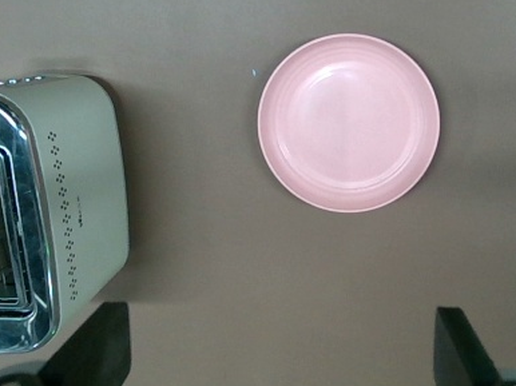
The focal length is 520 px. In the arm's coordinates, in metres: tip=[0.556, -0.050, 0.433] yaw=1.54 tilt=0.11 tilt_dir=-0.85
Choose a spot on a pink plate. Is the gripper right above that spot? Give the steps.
Pink plate: at (348, 112)
Spot straight below the gripper: (338, 131)
Gap right in the picture ≈ 0.011 m
Gap up in the picture ≈ 0.021 m
Picture right, in the arm's axes = (cos(yaw), sin(yaw)) = (cos(1.54), sin(1.54)) = (0.031, 1.000)
Picture up, in the arm's axes = (-sin(yaw), cos(yaw)) = (-1.000, 0.031)
Move = gap right × picture right + gap up × picture up = 0.011 × (0.031, 1.000) + 0.021 × (-1.000, 0.031) = (-0.021, 0.012) m
Goal = tip + move = (0.556, -0.050) + (-0.021, 0.012) = (0.535, -0.038) m
Length of the move = √((-0.021)² + 0.012²) = 0.024 m
Lined up (within 0.02 m)? 0.024 ≥ 0.02, so no
